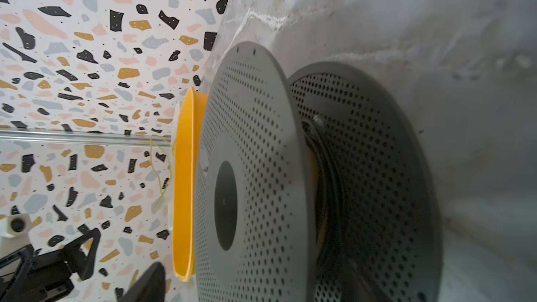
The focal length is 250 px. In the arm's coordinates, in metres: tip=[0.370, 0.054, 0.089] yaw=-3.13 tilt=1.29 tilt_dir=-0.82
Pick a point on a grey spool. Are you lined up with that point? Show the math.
Grey spool: at (250, 182)
Where the gripper would land if it went straight down: (269, 272)
Offset right in the image ~ -0.016 m
Offset up in the image ~ 0.035 m
Image right, in the arm's axes = (cos(yaw), sin(yaw)) = (cos(-3.13), sin(-3.13)) = (-1.000, -0.012)
Image up, in the arm's axes = (-sin(yaw), cos(yaw)) = (0.012, -1.000)
Move = offset right * image right + offset up * image up = -0.016 * (-1.000, -0.012) + 0.035 * (0.012, -1.000) = (0.016, -0.035) m
Goal = tip + move = (0.370, 0.054) + (0.016, -0.035) = (0.386, 0.019) m
Distance to move = sqrt(0.016**2 + (-0.035)**2) = 0.038 m
Lined up (within 0.02 m)? 0.038 >= 0.02, so no
